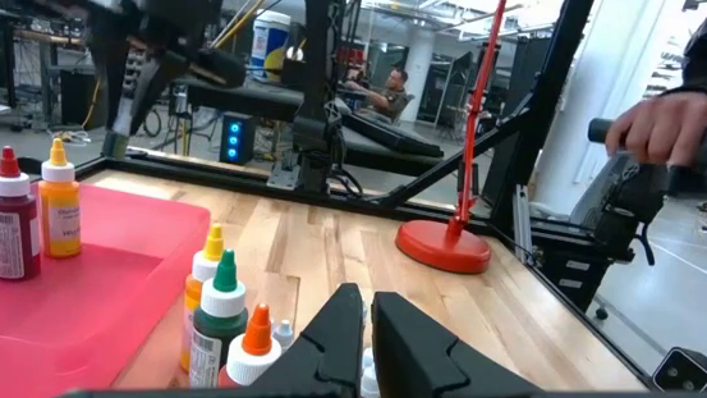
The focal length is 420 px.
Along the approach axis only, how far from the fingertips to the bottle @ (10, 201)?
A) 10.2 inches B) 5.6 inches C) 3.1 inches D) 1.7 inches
A

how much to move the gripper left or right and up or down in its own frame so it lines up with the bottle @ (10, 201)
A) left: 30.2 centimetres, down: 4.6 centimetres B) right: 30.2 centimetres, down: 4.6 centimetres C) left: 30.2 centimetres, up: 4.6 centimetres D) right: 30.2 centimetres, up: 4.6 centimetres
A

